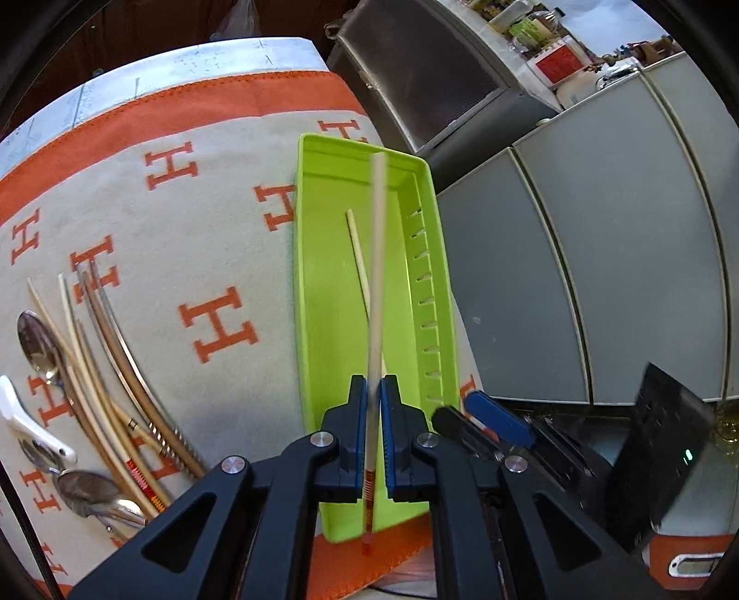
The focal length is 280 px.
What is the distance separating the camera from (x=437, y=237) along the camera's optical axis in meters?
0.222

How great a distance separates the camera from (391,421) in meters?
0.089

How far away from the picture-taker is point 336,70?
69.9cm

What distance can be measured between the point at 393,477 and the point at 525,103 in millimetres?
594

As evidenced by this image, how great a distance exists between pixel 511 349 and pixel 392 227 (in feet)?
1.637

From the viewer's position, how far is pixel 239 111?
0.205m

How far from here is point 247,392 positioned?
18.5 cm

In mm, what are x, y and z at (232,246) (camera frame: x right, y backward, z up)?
(-102, -194, 51)

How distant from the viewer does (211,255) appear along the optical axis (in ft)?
0.612

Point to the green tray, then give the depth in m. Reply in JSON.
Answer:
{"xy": [300, 323], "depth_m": 0.178}

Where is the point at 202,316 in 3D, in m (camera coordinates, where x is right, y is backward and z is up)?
(-0.118, -0.179, -0.002)

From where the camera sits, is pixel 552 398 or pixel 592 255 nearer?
pixel 592 255

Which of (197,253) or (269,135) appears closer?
(197,253)

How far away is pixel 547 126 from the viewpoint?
34.6 centimetres

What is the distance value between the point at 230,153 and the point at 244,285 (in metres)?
0.123

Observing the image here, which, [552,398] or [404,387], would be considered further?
[552,398]

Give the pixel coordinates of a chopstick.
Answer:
(377, 277)

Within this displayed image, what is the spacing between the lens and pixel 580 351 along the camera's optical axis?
448mm

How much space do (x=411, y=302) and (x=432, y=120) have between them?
0.513 m
